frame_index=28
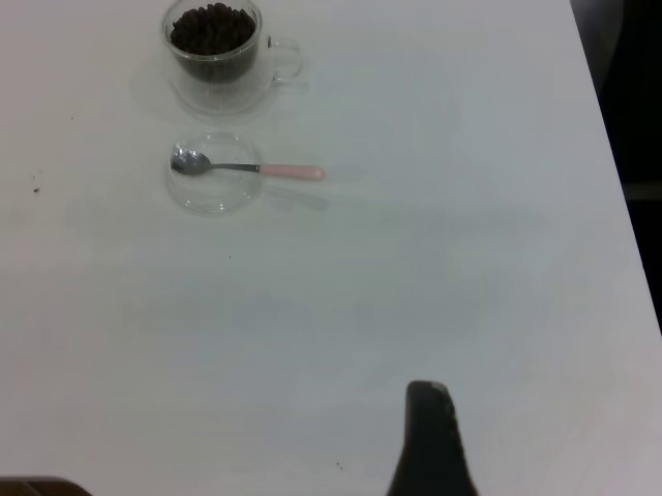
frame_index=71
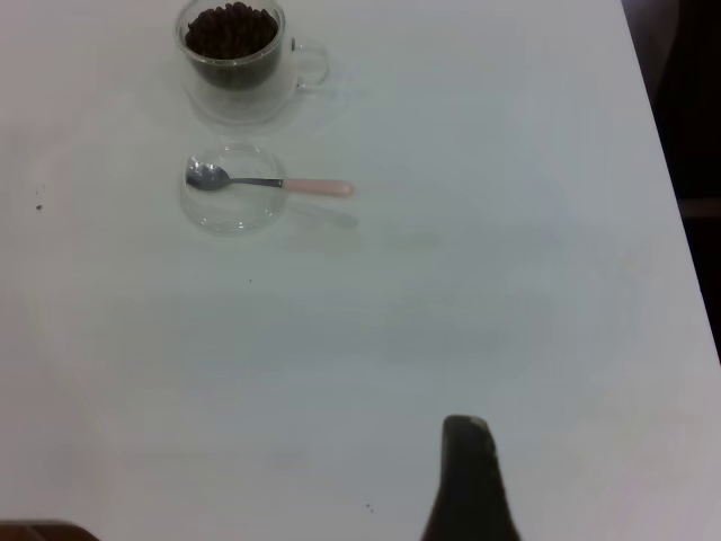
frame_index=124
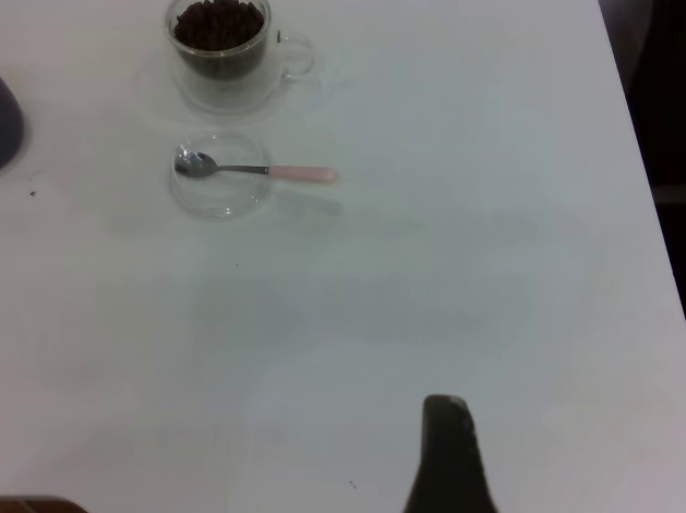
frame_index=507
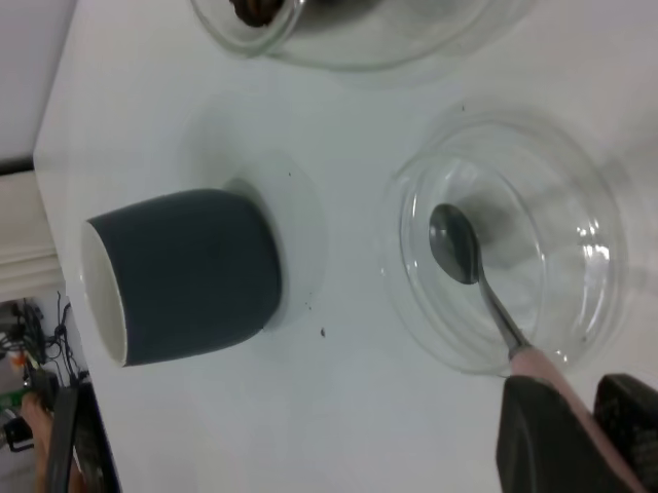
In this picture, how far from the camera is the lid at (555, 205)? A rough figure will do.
19 cm.
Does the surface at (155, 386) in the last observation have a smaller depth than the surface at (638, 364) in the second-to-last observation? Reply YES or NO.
NO.
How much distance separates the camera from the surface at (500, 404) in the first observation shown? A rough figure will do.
46 cm.
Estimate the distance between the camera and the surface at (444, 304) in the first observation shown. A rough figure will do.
50 cm.
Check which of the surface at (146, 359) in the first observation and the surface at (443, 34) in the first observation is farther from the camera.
The surface at (443, 34) in the first observation.
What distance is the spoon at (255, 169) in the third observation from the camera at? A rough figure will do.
56 cm.
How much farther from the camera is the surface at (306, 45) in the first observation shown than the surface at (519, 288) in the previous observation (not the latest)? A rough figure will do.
12 cm.
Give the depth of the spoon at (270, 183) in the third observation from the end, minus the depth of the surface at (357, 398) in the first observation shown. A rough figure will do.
10 cm.
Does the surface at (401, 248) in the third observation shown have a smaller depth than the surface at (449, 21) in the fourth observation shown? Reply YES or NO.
NO.
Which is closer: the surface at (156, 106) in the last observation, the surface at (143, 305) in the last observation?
The surface at (143, 305) in the last observation.
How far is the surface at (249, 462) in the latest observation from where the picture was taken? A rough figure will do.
45 cm.
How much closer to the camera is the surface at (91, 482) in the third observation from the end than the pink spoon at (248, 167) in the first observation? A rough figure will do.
11 cm.
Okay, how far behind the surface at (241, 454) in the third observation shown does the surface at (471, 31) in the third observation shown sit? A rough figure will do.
19 cm.
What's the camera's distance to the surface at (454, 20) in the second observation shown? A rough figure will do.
64 cm.
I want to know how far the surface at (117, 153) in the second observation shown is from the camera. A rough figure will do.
57 cm.
